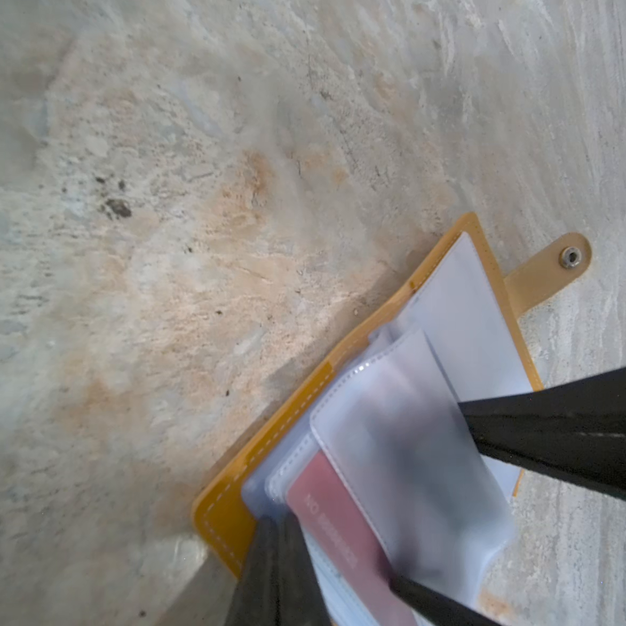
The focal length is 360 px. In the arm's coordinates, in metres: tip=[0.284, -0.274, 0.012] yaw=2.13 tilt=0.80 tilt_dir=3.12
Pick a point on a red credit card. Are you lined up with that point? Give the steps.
Red credit card: at (324, 507)
Spot straight below the gripper: (257, 527)
Error right in the image ≈ 0.014 m
Error up in the image ≈ 0.007 m
Image right, in the arm's axes = (cos(yaw), sin(yaw)) = (cos(2.13), sin(2.13)) = (-0.531, 0.848)
Image up, in the arm's axes = (-sin(yaw), cos(yaw)) = (-0.848, -0.531)
Move = error right × image right + error up × image up = 0.014 × (-0.531, 0.848) + 0.007 × (-0.848, -0.531) = (-0.013, 0.008) m
New position = tip + move = (0.284, -0.274) + (-0.013, 0.008) = (0.271, -0.266) m
Length of the move = √((-0.013)² + 0.008²) = 0.015 m
Lined up (within 0.02 m)? 0.015 < 0.02, so yes
